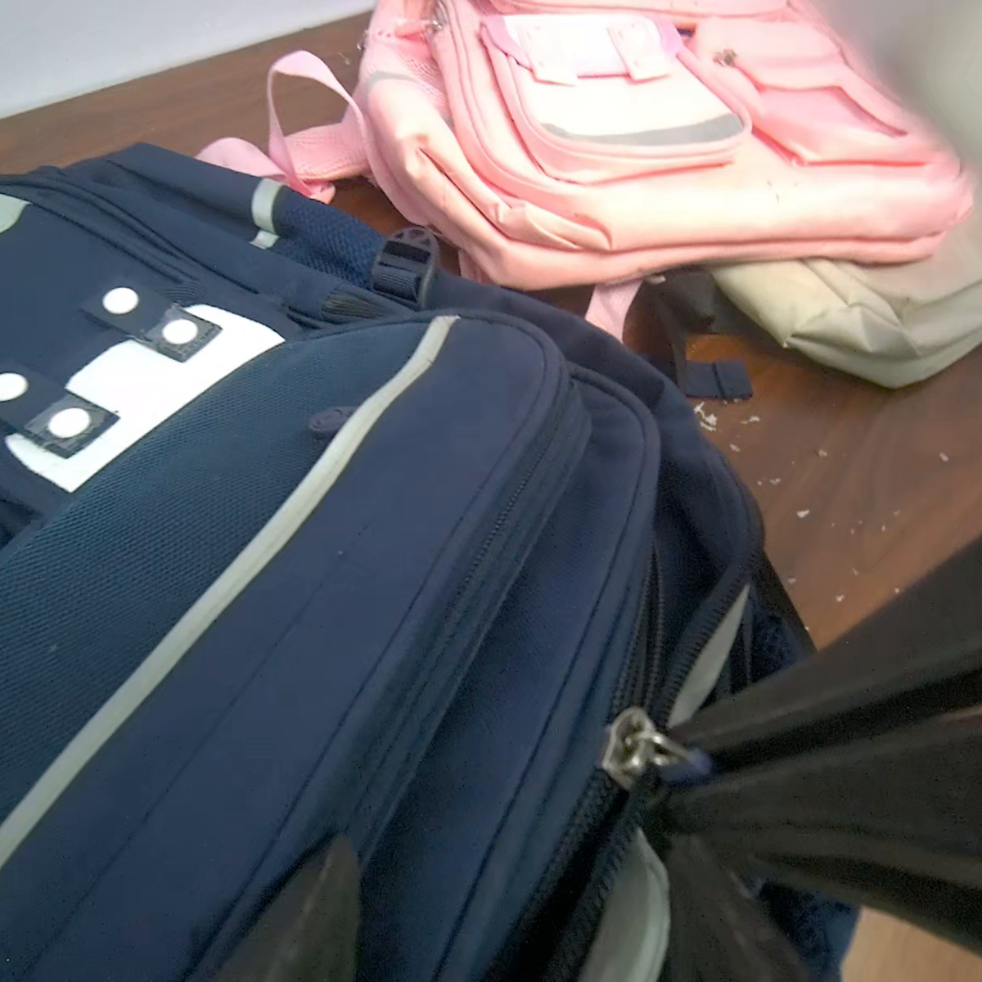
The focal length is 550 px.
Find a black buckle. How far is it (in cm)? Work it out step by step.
Location: (406, 260)
Edges: (395, 298), (416, 226)
Size in pixels = sqrt((416 - 395)^2 + (298 - 226)^2) = 75 px
Physical size ≈ 3.2 cm
Depth = focal length * physical size / size in pixels = 550 * 3.2 / 75 = 23.5 cm
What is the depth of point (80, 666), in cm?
11.6
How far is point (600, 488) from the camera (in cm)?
13.6
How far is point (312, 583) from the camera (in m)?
0.111
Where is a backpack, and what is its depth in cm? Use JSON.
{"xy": [597, 148], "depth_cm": 24.5}
